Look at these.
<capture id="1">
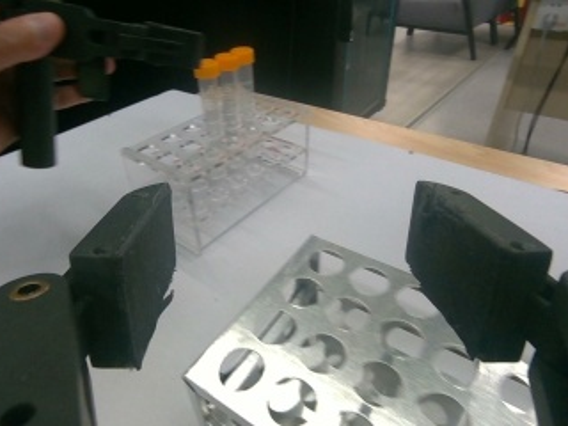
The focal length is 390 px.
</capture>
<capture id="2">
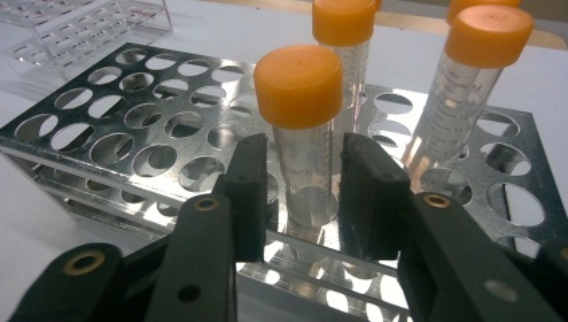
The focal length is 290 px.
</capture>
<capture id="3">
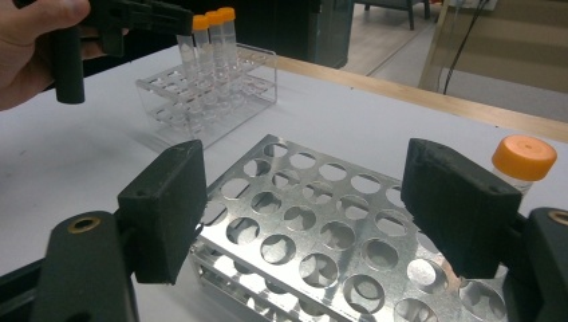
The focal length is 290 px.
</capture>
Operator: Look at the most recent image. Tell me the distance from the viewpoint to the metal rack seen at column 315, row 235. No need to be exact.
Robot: 16 centimetres.
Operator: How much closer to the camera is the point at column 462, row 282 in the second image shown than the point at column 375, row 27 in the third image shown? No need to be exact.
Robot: 309 centimetres.
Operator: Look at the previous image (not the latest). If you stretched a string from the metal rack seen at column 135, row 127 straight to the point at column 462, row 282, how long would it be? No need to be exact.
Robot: 14 centimetres.
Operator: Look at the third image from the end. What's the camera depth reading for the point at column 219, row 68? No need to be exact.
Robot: 33 centimetres.
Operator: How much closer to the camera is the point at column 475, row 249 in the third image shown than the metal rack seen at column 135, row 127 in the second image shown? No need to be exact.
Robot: 6 centimetres.
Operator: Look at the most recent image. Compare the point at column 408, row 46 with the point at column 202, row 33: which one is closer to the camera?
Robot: The point at column 202, row 33.
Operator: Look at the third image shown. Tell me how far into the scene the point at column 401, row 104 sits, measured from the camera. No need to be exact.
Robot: 42 centimetres.
